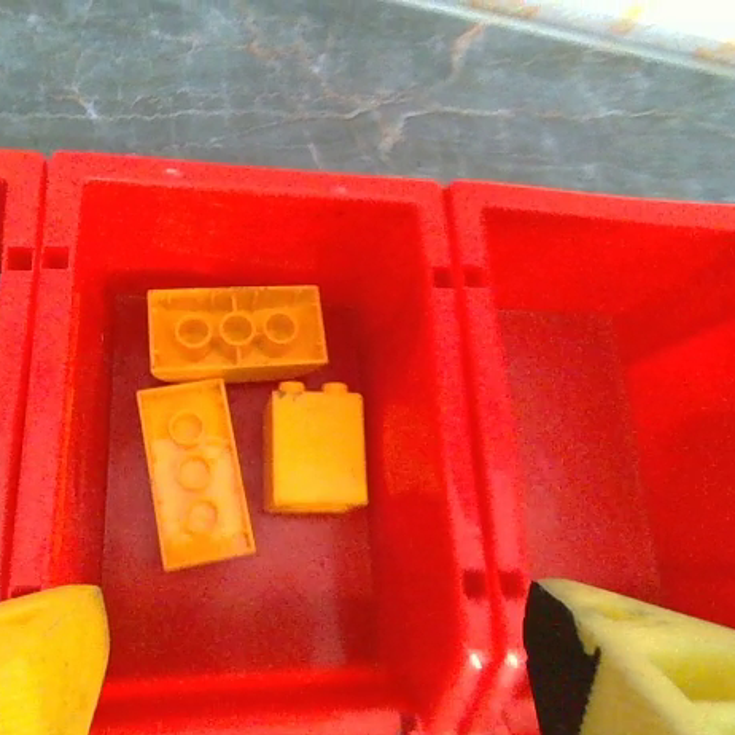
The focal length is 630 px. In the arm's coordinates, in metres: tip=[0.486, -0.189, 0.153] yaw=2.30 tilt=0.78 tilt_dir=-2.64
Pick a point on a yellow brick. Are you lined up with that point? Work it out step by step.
Yellow brick: pixel (315, 465)
Spot straight below the gripper: (229, 596)
Gap right in the picture ≈ 0.025 m
Gap up in the picture ≈ 0.042 m
Picture right, in the arm's axes = (cos(yaw), sin(yaw)) = (cos(2.30), sin(2.30)) = (-0.666, 0.746)
Picture up, in the arm's axes = (-sin(yaw), cos(yaw)) = (-0.746, -0.666)
Move = gap right × picture right + gap up × picture up = 0.025 × (-0.666, 0.746) + 0.042 × (-0.746, -0.666) = (-0.048, -0.009) m
Goal = tip + move = (0.486, -0.189) + (-0.048, -0.009) = (0.438, -0.198) m
Length of the move = √((-0.048)² + (-0.009)²) = 0.049 m
Lined up (within 0.02 m)? 0.049 ≥ 0.02, so no
